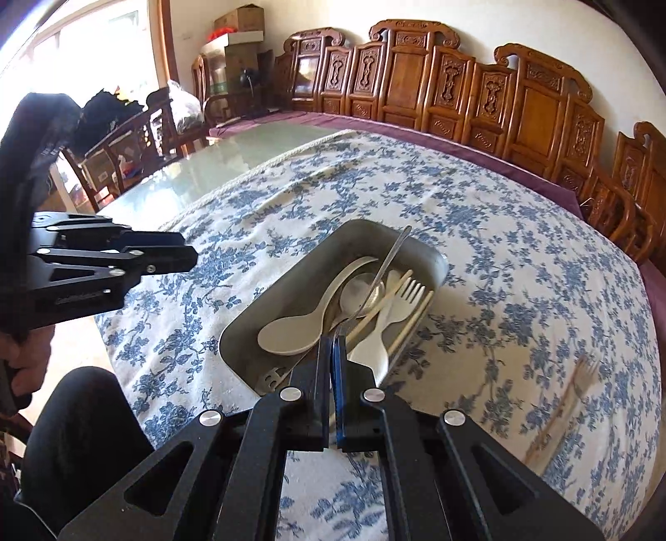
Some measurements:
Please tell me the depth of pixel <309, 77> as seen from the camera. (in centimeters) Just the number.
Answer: 131.4
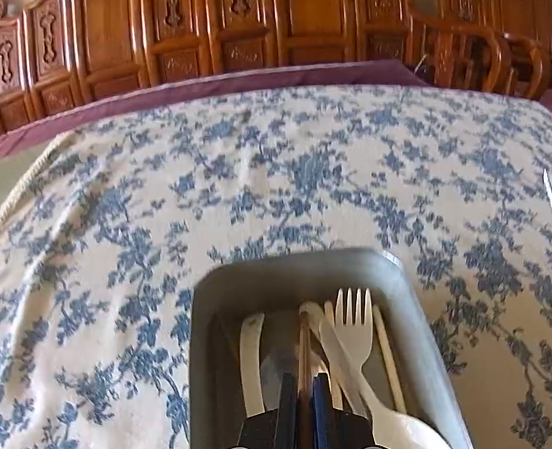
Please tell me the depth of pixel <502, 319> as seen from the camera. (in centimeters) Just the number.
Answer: 22.8
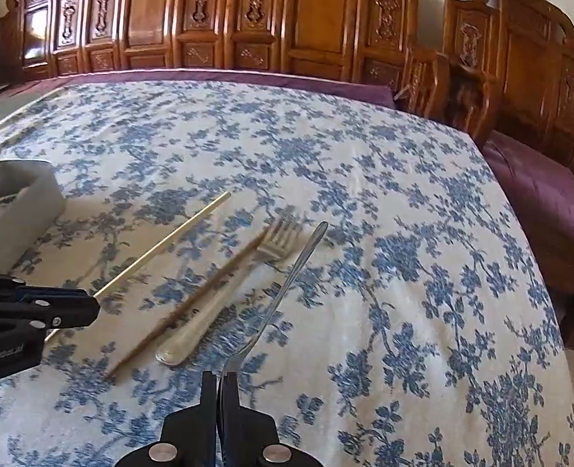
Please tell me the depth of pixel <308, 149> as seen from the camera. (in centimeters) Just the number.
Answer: 46.4
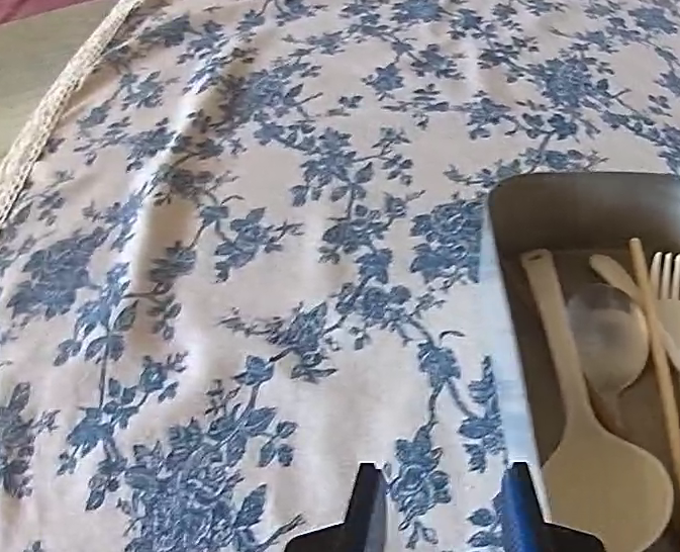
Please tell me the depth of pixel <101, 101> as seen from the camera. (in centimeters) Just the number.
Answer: 47.6
